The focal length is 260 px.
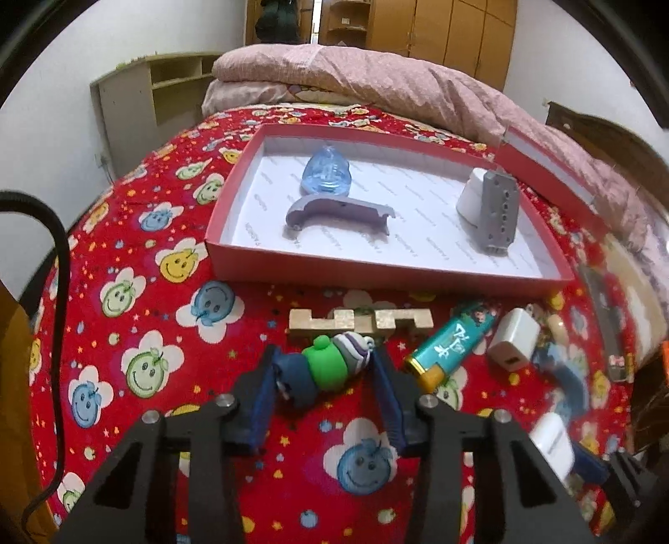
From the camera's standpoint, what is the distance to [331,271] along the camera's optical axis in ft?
0.45

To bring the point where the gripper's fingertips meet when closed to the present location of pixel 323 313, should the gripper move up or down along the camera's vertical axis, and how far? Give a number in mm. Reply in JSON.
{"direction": "up", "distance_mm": 20}

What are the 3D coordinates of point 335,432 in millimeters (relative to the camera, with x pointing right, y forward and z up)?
(5, 108, -69)

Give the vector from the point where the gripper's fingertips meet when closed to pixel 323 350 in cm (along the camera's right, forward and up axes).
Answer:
(0.0, -1.9, 0.7)

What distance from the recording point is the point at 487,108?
0.53 meters

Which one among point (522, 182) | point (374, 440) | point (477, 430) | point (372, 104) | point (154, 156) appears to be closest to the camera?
point (477, 430)

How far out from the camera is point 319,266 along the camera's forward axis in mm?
132

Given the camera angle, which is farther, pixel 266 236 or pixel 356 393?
pixel 266 236

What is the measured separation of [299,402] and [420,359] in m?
0.06

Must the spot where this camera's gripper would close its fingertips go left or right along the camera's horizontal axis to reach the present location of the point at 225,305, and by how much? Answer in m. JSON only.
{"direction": "left", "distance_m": 0.056}

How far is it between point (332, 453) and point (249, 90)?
82.1 cm

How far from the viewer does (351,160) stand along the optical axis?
0.24 m

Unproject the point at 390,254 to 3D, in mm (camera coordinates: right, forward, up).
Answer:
(46, 172, 22)

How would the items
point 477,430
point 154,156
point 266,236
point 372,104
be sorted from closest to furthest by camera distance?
point 477,430, point 266,236, point 154,156, point 372,104

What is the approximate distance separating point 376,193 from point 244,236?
0.12 meters

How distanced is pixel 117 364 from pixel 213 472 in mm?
114

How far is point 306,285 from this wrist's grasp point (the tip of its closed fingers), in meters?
0.04

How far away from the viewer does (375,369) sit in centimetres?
10.5

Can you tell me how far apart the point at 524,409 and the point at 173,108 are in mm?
1937

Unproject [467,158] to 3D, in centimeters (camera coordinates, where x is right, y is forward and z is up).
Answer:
(16.6, 23.6, 14.7)

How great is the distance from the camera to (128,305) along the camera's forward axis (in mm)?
131

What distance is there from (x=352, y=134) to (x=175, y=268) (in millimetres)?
208

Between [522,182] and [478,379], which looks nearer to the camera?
[478,379]

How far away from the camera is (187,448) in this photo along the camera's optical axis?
0.201 feet

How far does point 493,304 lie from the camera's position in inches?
5.78

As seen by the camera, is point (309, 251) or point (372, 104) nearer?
point (309, 251)

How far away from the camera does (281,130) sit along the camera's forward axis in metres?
0.22
